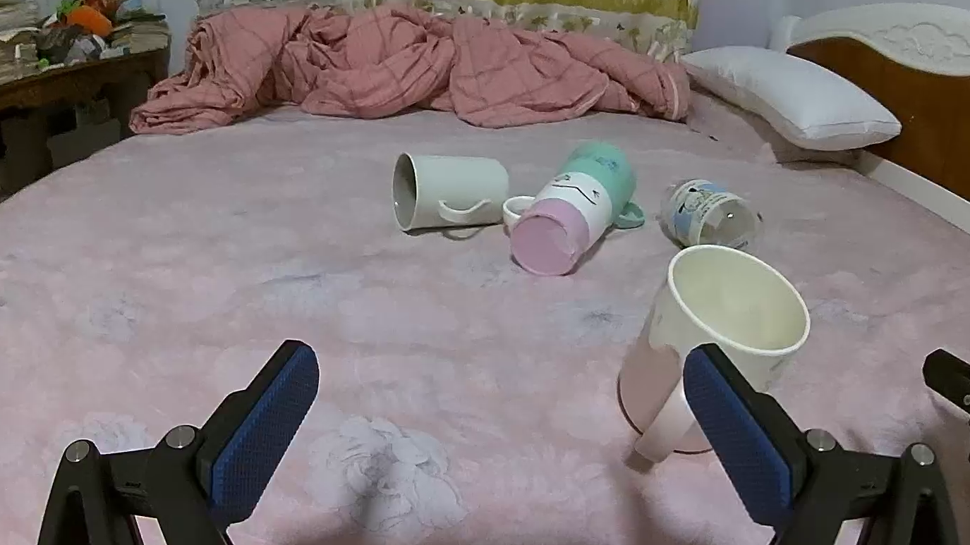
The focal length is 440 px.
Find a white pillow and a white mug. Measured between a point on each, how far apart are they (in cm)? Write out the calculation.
White pillow: pixel (807, 103), depth ≈ 78.3 cm
White mug: pixel (438, 192), depth ≈ 43.0 cm
Difference across the image ≈ 80.5 cm
Depth difference = 78.3 - 43.0 = 35.3 cm
Total distance = √(difference across the image² + depth difference²) = √(80.5² + 35.3²) = 87.9 cm
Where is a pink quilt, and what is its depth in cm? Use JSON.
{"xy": [384, 61], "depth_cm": 102.4}
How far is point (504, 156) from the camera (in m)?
0.757
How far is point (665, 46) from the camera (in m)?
1.319
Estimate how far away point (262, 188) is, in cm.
53.7
